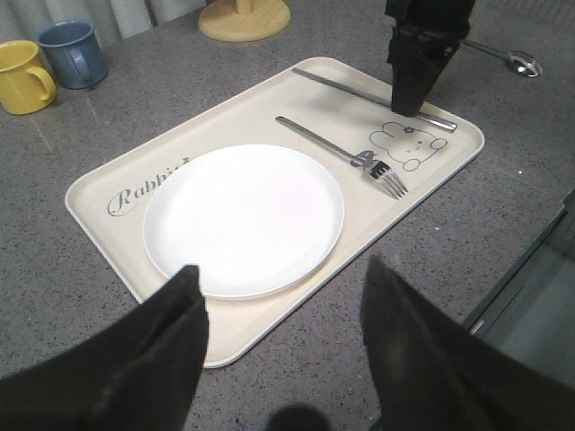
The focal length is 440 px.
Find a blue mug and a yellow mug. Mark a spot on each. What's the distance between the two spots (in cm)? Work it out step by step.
Blue mug: at (68, 42), depth ≈ 55.7 cm
Yellow mug: at (27, 84), depth ≈ 54.9 cm
Gap in the image plane ≈ 7.2 cm
Depth gap = 55.7 - 54.9 = 0.8 cm
Straight-line distance = sqrt(gap in the image plane^2 + depth gap^2) = sqrt(7.2^2 + 0.8^2) = 7.2 cm
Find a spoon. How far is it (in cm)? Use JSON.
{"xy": [522, 63], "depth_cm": 57.0}
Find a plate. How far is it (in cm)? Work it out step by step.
Location: (250, 213)
Edge pixels: (147, 249), (340, 194)
Apparent size = sqrt((340 - 147)^2 + (249 - 194)^2) = 201 px
True size ≈ 17.9 cm
Distance = focal length * true size / apparent size = 440 * 17.9 / 201 = 39.2 cm
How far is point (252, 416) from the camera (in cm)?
30.0
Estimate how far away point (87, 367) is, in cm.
6.8
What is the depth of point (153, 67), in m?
0.637
